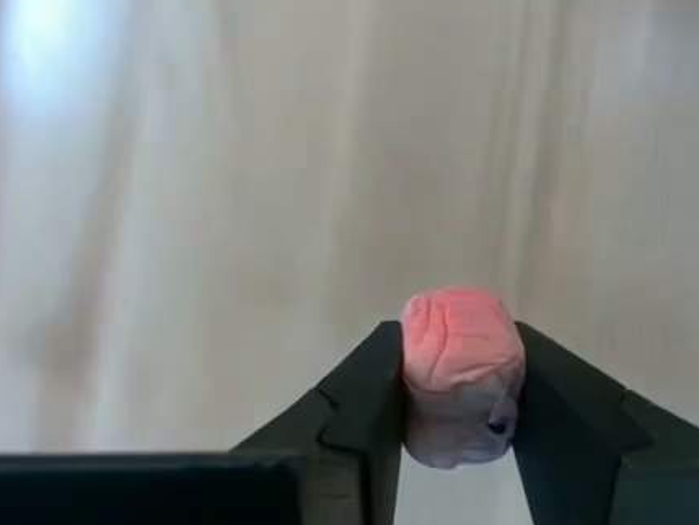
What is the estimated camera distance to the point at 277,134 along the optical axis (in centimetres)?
18.8

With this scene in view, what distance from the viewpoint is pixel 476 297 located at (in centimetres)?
9.8

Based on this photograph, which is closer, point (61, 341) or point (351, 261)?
point (351, 261)

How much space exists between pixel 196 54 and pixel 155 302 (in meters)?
0.092

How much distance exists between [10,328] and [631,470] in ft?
0.820

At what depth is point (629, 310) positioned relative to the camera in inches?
6.02

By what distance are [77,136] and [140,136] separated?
0.028m

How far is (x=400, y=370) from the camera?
8.5 centimetres

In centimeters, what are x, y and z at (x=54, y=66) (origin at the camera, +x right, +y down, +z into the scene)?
(-11.3, -7.6, 21.7)

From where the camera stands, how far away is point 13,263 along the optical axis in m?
0.228

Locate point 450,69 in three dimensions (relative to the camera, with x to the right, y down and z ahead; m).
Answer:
(0.033, -0.063, 0.169)

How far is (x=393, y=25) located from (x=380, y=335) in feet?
0.396

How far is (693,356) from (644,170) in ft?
0.191

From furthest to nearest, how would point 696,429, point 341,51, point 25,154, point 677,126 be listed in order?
point 25,154 > point 341,51 > point 677,126 > point 696,429

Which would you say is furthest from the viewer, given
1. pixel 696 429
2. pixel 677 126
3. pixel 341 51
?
pixel 341 51

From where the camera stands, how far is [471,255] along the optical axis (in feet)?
0.551

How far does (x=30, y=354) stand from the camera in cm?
23.4

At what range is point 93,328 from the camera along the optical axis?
0.713 ft

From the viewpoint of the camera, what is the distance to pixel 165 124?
7.99 inches

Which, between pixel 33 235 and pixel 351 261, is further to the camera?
pixel 33 235

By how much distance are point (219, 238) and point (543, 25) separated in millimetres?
132

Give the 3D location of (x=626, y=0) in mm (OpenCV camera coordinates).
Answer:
(85, -81, 151)

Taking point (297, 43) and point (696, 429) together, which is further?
point (297, 43)
